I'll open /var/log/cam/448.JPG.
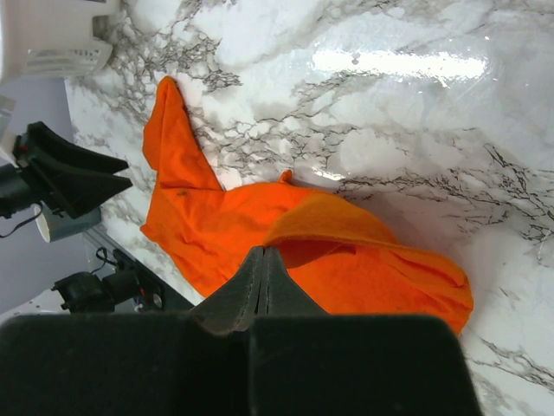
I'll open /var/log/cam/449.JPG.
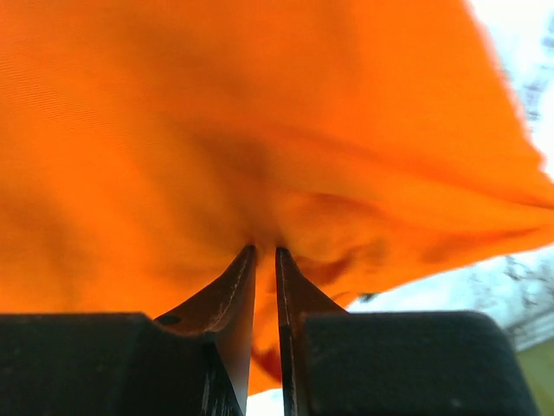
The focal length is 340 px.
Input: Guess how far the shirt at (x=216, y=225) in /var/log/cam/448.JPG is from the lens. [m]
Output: Maybe 0.424 meters.
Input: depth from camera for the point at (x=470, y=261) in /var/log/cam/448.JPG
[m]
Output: Its depth is about 0.270 meters.
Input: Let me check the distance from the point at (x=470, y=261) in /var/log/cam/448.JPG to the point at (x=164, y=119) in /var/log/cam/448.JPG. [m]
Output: Roughly 0.392 meters in a straight line.
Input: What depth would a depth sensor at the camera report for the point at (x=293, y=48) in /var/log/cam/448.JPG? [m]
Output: Roughly 0.326 meters.
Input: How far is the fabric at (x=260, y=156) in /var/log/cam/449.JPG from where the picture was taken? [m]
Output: About 0.119 meters.
